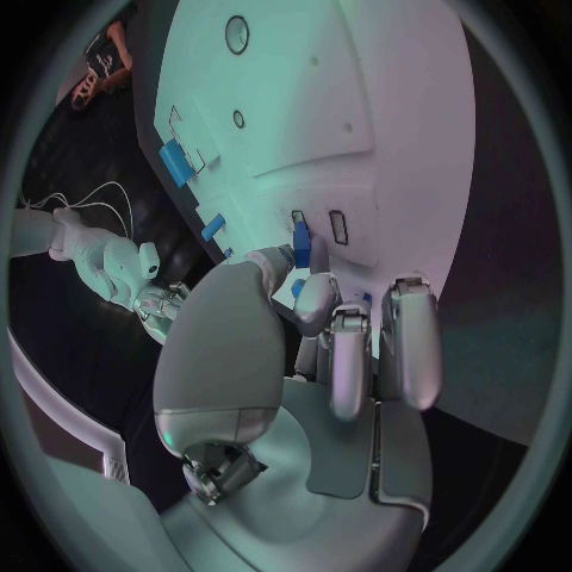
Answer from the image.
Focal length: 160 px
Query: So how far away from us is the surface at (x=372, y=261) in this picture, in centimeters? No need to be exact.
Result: Approx. 12 cm.
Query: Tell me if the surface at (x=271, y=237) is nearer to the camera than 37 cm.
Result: Yes.
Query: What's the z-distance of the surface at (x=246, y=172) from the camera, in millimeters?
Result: Approx. 137 mm.
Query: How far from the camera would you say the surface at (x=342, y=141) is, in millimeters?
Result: Approx. 71 mm.
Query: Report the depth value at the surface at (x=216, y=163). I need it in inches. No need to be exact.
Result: Approx. 6 in.
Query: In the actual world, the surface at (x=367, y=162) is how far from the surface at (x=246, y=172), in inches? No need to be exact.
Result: Approx. 4 in.
